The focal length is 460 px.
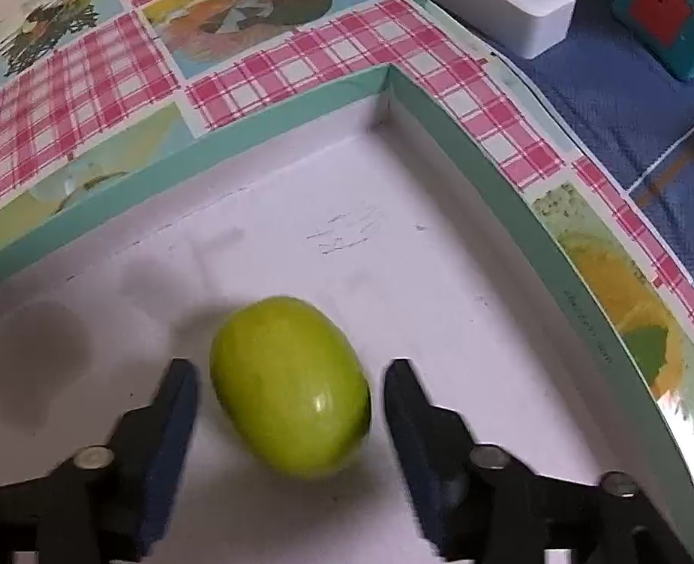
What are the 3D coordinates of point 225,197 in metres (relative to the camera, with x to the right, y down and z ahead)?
(-0.046, -0.032, 0.169)

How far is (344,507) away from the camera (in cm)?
12.7

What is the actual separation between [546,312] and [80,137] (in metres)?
0.209

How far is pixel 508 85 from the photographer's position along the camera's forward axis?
18.6cm

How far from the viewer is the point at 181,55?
19.9 centimetres

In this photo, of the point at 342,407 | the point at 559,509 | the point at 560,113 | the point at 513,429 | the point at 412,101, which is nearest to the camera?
the point at 559,509

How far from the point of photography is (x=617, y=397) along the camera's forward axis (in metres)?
0.120

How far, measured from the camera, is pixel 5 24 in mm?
258

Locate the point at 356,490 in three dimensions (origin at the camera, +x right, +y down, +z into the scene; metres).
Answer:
(0.004, 0.063, 0.129)

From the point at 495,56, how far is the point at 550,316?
0.418 ft

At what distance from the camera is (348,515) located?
12.6 centimetres

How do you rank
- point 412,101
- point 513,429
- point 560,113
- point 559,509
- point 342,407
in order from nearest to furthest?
point 559,509, point 342,407, point 513,429, point 412,101, point 560,113

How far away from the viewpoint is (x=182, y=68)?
0.638 feet

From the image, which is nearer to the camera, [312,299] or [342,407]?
[342,407]

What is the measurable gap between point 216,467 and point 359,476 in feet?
0.145

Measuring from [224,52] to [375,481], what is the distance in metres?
0.195

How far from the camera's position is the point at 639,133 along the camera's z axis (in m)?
0.176

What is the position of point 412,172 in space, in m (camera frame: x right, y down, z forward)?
(0.025, -0.041, 0.169)

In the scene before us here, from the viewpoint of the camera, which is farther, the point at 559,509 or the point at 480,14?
the point at 480,14

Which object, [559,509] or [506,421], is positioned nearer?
[559,509]

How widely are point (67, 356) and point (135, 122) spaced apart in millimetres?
108

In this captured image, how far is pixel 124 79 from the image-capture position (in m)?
0.196

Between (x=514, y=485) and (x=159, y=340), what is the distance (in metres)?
0.123
